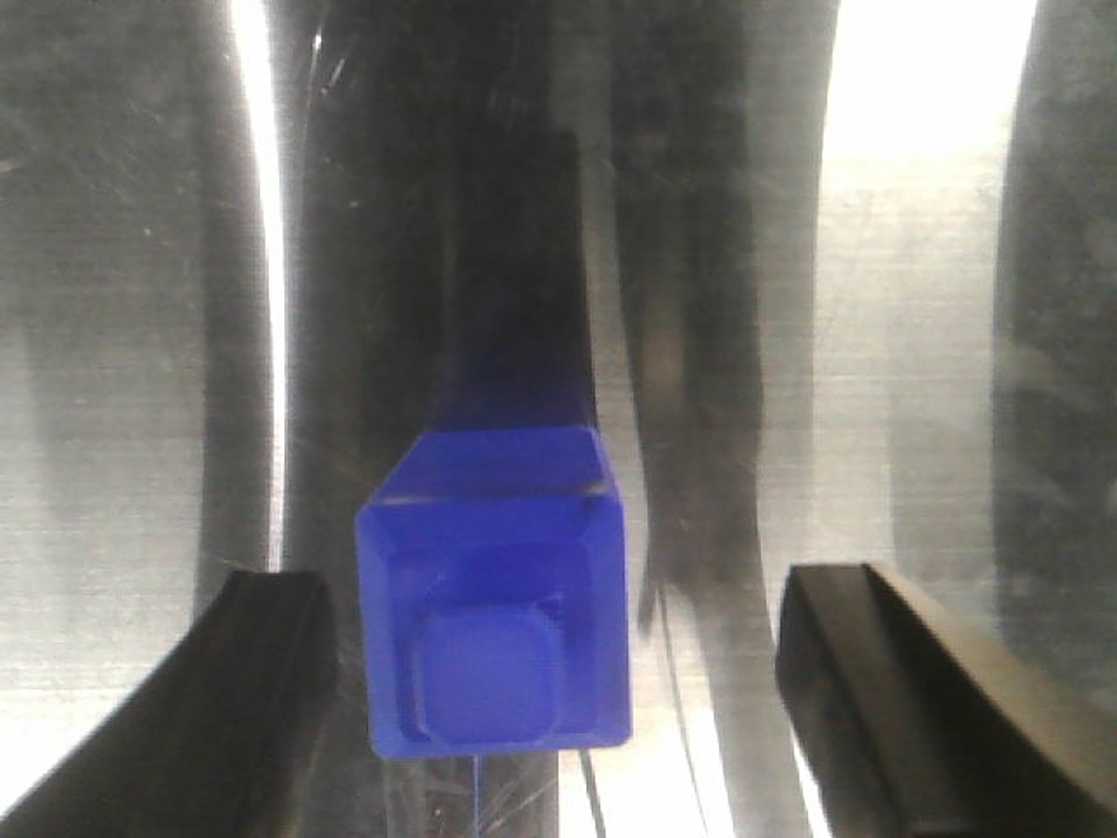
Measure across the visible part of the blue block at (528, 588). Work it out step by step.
Real span ≈ 4.4 cm
Edge pixels: (362, 598), (623, 583)
Span in pixels = √((623 − 362)² + (598 − 583)²) = 261 px
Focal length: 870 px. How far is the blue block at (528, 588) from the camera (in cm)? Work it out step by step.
Depth = focal length × real span / span in pixels = 870 × 4.4 / 261 = 14.7 cm
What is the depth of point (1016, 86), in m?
0.208
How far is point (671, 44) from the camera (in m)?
0.207
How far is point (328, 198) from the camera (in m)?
0.209
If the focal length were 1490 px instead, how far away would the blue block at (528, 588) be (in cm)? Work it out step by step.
Depth = focal length × real span / span in pixels = 1490 × 4.4 / 261 = 25.1 cm
